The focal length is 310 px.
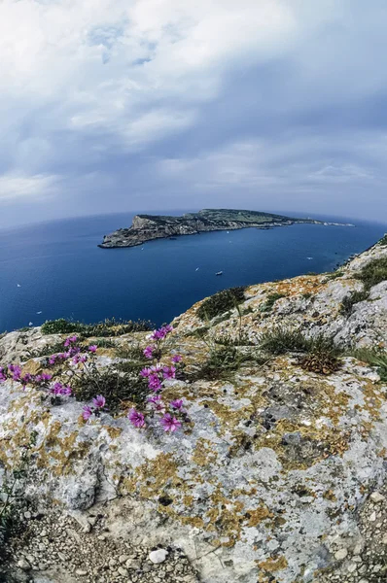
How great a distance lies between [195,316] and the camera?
18547 mm

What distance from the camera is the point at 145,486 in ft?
16.3

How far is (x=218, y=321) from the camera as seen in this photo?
16.4 metres

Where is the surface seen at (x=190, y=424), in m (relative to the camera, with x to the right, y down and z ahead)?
(-0.06, 2.38, 5.55)

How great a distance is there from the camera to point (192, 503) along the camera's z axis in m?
4.75

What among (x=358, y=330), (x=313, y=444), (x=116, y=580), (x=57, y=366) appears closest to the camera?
(x=116, y=580)

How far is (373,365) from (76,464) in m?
6.28

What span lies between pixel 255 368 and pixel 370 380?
7.63 feet

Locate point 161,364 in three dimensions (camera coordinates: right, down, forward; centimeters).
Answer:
(-71, 164, 690)

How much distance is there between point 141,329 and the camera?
16047 millimetres

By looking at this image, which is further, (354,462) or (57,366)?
(57,366)

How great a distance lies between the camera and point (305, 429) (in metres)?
5.34

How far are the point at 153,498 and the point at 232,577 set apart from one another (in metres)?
1.49

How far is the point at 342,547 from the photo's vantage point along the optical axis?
4340 millimetres

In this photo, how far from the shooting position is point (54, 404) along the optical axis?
20.1ft

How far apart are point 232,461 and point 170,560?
5.23 ft

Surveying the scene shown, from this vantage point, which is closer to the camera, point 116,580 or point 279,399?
point 116,580

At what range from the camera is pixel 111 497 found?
5.05 m

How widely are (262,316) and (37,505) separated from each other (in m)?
12.2

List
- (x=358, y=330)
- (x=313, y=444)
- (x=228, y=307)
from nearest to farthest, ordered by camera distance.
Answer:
(x=313, y=444) < (x=358, y=330) < (x=228, y=307)

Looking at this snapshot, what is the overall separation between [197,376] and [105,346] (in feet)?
13.4

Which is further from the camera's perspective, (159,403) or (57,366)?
(57,366)

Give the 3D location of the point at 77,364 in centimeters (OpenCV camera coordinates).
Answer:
(-269, 170, 714)
